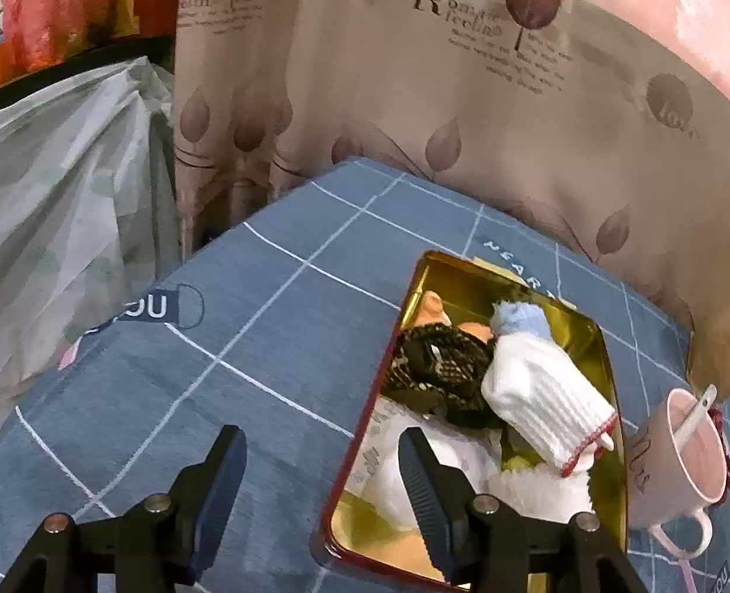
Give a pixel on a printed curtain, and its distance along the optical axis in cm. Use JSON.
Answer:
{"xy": [445, 77], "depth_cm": 42.7}

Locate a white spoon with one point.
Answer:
[695, 419]

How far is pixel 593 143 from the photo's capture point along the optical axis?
0.395 meters

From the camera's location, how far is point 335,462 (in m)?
0.196

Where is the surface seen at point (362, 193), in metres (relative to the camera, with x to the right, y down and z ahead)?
(-0.001, -0.131, 0.444)

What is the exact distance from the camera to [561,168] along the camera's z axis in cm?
43.8

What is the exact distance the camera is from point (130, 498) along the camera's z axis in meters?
0.144

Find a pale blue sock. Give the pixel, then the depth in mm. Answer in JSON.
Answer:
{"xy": [519, 318], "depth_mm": 246}

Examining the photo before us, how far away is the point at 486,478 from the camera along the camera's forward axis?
0.626 ft

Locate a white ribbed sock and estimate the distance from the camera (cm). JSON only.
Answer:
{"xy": [545, 395], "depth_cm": 17.1}

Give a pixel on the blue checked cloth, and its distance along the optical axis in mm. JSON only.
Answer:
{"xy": [234, 341], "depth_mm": 244}

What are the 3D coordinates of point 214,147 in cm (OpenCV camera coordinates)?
(-24.8, -26.4, 54.5)

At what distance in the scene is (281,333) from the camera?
0.851 feet

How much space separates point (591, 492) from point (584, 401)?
91 mm

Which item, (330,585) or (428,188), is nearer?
(330,585)

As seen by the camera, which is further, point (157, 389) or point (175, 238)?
point (175, 238)

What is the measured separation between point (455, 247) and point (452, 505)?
357 millimetres

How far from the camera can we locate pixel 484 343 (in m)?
0.207

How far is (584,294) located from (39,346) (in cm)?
85.5

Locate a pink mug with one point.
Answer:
(680, 460)

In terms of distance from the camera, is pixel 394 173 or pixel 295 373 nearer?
pixel 295 373

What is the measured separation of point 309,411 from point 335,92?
0.470 meters

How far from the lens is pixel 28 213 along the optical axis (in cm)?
36.9
